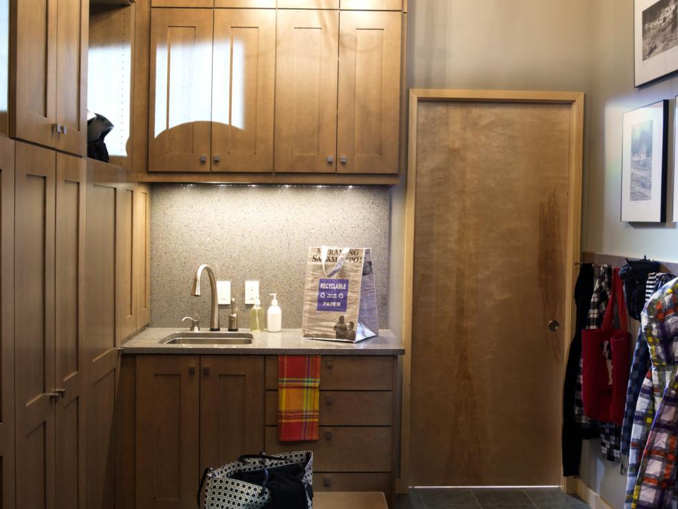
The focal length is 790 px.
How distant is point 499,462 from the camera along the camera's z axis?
442 centimetres

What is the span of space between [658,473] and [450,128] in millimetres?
2171

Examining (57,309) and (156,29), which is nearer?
(57,309)

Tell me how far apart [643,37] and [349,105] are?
4.57ft

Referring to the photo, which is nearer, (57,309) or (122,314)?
(57,309)

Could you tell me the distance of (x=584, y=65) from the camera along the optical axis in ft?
14.4

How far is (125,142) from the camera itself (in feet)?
12.5

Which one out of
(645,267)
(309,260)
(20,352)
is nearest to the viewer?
(20,352)

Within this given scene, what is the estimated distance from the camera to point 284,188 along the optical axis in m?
4.29

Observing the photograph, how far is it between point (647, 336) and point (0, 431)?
2315mm

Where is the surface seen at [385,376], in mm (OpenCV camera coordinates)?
(224, 586, 3741)

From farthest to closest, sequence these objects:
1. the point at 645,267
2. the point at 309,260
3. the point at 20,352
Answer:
the point at 309,260, the point at 645,267, the point at 20,352

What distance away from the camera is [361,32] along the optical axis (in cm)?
395

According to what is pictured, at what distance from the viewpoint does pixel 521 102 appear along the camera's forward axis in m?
4.37

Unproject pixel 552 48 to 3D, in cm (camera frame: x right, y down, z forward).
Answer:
(118, -114, 439)

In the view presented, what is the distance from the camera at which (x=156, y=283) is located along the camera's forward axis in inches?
168

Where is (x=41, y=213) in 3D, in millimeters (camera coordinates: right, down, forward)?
(-960, -130, 2530)

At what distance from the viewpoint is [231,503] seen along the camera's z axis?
2.02 metres

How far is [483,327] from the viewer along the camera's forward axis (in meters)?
4.38

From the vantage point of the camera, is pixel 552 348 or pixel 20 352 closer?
pixel 20 352

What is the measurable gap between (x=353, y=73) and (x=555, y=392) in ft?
6.83

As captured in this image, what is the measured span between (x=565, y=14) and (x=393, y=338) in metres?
2.03

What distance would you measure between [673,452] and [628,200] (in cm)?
128
